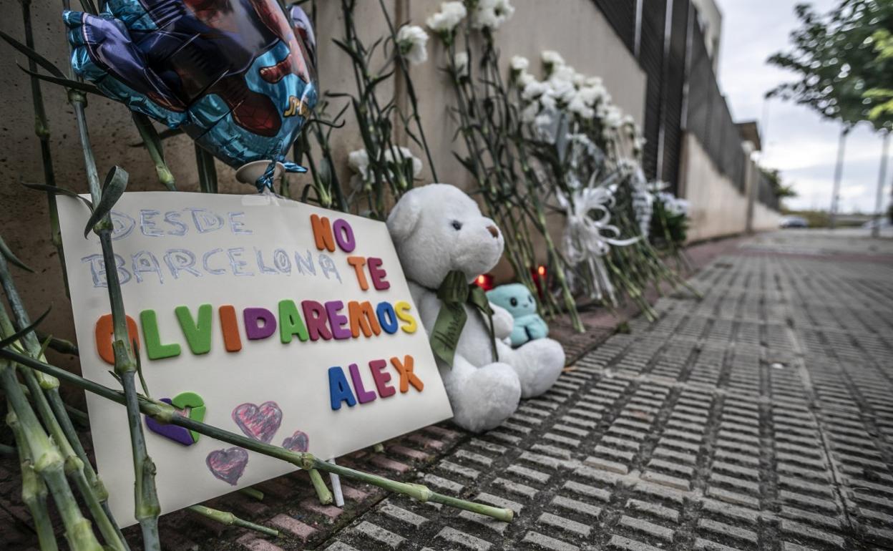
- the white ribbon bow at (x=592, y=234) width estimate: 15.6 cm.
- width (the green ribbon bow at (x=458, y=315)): 6.4 cm.
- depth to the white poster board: 51.0 cm.
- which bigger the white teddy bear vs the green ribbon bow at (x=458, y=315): The white teddy bear.
